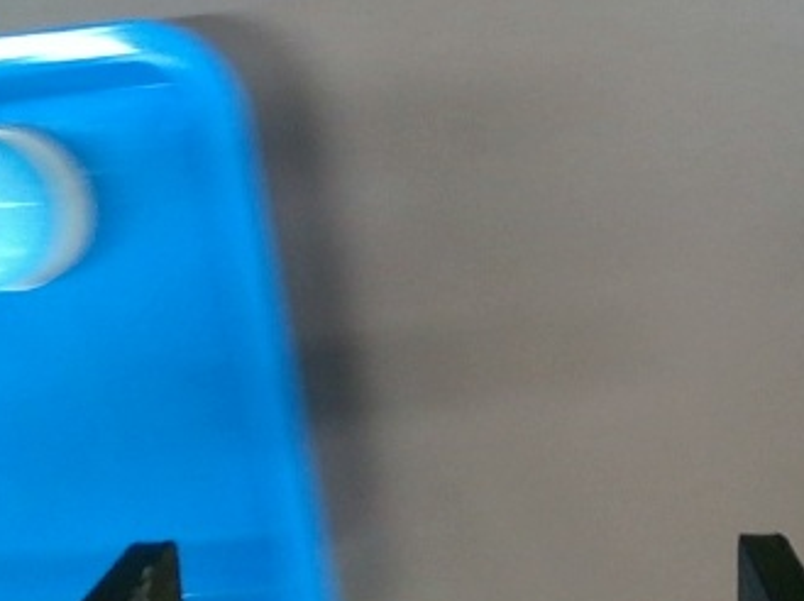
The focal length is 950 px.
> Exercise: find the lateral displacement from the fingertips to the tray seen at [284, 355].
7.4 cm to the left.
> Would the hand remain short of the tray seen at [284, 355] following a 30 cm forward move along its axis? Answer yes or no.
No
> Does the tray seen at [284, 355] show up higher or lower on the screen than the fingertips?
Higher.
